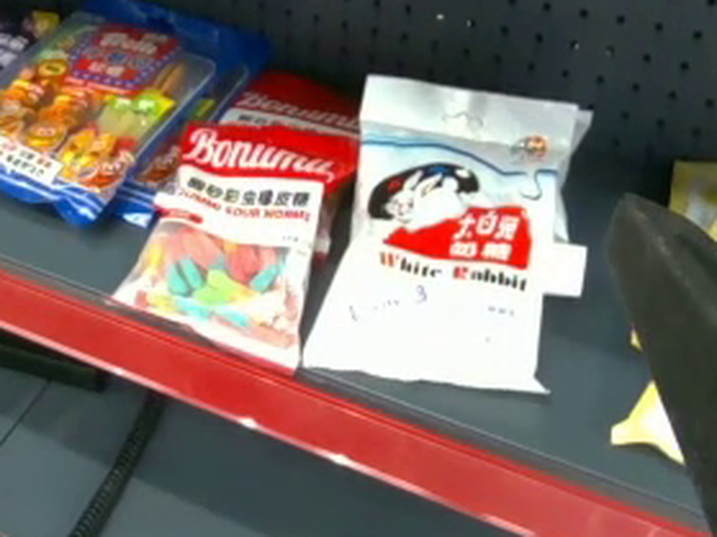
Operator: i need the depth for the surface at column 610, row 304
I need it in centimeters. Just the number.
Robot: 56.4
Operator: i need the depth for the surface at column 386, row 353
I need it in centimeters. Just the number.
Robot: 50.7
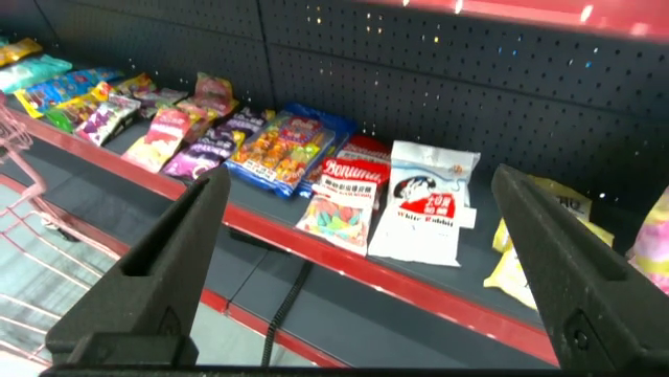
Operator: i need the depth for the surface at column 375, row 353
I need it in centimeters. Just the number.
Robot: 83.9
Operator: i need the depth for the surface at column 603, row 78
I need it in centimeters. Just the number.
Robot: 50.1
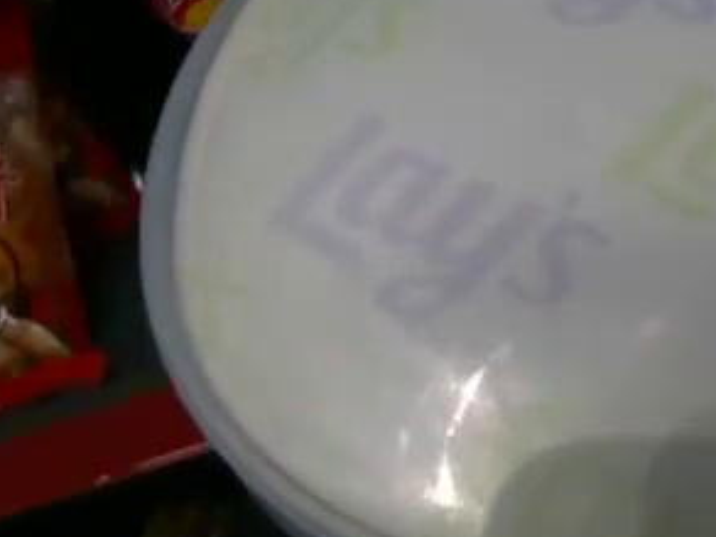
Operator: i need the depth for the surface at column 11, row 344
I need it in centimeters. Just the number.
Robot: 46.0
Operator: i need the depth for the surface at column 155, row 391
I need it in centimeters. Just the number.
Robot: 43.1
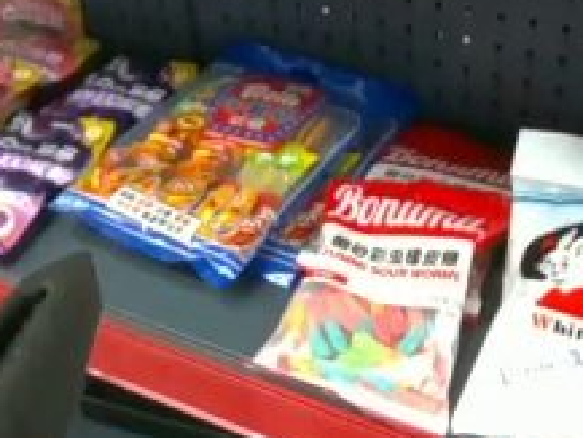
Operator: i need the depth for the surface at column 259, row 235
I need it in centimeters. Just the number.
Robot: 59.6
Operator: i need the depth for the surface at column 65, row 108
I need it in centimeters. Just the number.
Robot: 77.0
